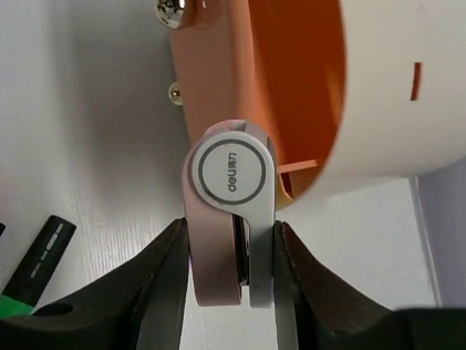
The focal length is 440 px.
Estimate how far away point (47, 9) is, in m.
0.40
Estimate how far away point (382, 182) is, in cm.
33.1
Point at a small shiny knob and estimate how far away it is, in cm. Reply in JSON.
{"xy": [175, 4], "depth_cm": 22.0}
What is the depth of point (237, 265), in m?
0.15
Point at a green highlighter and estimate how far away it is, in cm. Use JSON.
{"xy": [22, 292], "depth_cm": 34.2}
